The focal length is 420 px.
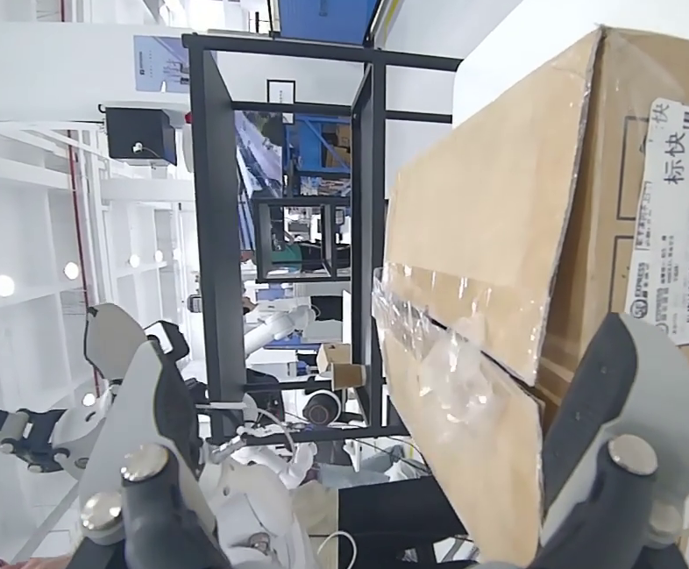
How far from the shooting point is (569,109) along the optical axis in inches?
5.60

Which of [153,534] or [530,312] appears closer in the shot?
[153,534]

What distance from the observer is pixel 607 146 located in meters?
0.134

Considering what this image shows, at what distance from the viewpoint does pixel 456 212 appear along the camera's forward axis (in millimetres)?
244

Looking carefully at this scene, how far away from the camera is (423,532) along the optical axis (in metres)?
0.801

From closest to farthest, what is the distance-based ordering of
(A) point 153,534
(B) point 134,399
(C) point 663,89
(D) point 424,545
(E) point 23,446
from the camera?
(A) point 153,534
(B) point 134,399
(C) point 663,89
(E) point 23,446
(D) point 424,545

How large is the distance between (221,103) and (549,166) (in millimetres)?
951

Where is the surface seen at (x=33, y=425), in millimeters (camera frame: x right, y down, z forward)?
(-227, 104, 327)

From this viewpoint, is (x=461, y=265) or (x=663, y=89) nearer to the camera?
(x=663, y=89)

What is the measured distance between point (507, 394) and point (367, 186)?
864 millimetres

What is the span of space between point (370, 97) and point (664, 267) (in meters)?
0.884

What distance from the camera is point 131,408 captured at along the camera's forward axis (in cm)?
9.4

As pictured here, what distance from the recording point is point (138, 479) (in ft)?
0.247

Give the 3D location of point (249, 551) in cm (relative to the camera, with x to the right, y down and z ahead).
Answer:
(-8.5, 23.5, 37.6)

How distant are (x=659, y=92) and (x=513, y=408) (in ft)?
0.416

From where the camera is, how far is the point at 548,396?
0.483 feet

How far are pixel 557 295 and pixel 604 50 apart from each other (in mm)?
86

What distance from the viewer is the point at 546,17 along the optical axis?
1.374ft

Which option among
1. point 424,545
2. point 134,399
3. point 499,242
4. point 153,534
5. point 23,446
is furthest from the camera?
point 424,545

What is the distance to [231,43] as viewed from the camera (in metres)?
0.789

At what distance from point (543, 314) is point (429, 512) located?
808 millimetres

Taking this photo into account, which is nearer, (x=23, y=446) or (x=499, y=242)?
(x=499, y=242)

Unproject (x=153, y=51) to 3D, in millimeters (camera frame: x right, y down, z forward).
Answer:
(-1602, -1924, 3698)
